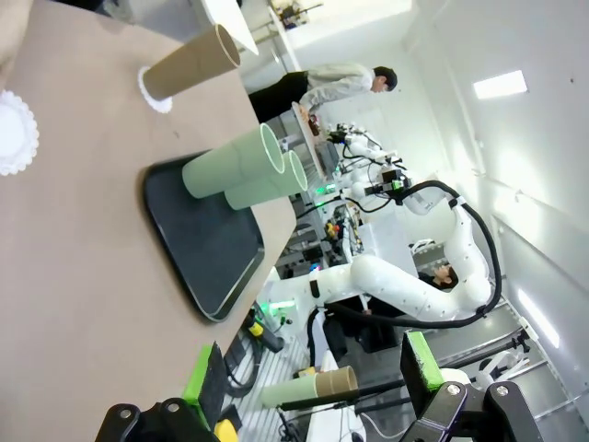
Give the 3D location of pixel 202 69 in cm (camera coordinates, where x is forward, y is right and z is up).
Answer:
(48.4, -14.6, 25.1)

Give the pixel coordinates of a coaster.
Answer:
[160, 106]

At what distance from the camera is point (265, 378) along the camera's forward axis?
880 millimetres

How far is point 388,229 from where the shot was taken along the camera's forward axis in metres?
2.535

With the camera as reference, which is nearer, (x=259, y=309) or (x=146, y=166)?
(x=146, y=166)

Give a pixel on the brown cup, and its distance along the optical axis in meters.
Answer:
[189,67], 0.481 meters

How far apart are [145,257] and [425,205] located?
0.940 meters

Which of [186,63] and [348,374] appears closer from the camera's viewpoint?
[186,63]

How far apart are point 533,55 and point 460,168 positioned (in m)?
2.524

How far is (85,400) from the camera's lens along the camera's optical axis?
0.241 metres

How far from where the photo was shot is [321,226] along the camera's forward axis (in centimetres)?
244.6

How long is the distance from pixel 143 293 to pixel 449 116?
483.6 cm

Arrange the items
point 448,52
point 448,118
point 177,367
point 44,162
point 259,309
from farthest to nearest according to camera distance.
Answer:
point 448,118 → point 448,52 → point 259,309 → point 177,367 → point 44,162

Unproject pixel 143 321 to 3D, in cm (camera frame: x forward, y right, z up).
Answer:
(36.1, -18.0, -11.4)

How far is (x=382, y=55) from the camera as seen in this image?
4.567 metres

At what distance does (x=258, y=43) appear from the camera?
3.525 m

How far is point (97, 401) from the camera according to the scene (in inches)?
9.96

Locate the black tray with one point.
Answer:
(213, 250)

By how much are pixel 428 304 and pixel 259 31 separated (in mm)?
3581

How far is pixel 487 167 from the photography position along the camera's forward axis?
3572mm
